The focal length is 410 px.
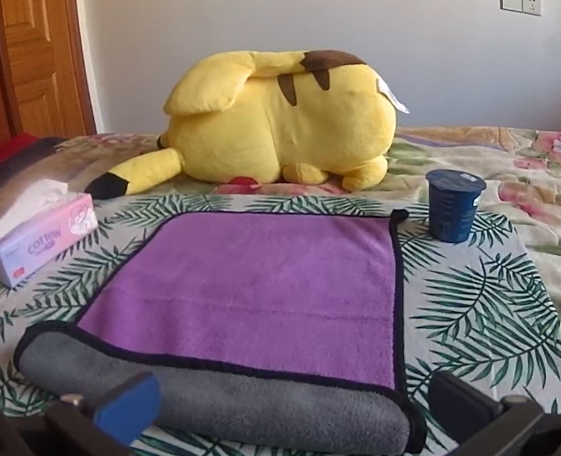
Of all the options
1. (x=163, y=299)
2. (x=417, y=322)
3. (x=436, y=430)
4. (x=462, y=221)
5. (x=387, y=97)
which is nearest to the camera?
(x=436, y=430)

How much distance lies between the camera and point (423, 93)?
1469mm

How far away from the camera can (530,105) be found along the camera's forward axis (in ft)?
4.42

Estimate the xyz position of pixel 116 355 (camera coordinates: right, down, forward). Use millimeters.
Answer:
(-124, 92, 276)

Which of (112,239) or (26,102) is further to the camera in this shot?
(26,102)

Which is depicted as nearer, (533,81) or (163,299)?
(163,299)

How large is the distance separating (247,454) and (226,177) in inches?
19.21

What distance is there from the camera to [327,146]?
611mm

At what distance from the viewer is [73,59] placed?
5.361 ft

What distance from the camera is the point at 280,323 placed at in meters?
0.31

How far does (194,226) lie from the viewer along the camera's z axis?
483mm

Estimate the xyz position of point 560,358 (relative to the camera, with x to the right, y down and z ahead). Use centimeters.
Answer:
(21.9, 9.5, 25.0)

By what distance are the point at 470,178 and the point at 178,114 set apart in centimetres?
43.5

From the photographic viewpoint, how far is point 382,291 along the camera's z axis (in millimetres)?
340

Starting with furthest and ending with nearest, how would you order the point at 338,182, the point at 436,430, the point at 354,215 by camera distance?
the point at 338,182, the point at 354,215, the point at 436,430

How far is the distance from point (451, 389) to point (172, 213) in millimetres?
482

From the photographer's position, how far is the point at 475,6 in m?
1.25

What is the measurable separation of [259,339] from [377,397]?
0.10 meters

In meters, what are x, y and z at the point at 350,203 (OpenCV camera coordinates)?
(0.089, -0.032, 0.519)

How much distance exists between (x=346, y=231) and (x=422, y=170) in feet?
1.01

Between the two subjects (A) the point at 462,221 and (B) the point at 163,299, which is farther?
(A) the point at 462,221

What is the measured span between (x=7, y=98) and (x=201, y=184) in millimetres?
628

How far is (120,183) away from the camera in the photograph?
0.61 metres
